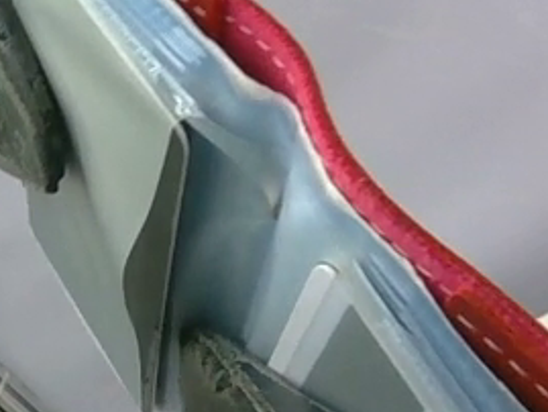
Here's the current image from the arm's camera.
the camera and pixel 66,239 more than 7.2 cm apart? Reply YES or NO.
YES.
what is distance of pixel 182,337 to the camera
14.0 cm.
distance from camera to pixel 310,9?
60.6 cm.
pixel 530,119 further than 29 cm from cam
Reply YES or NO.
YES.
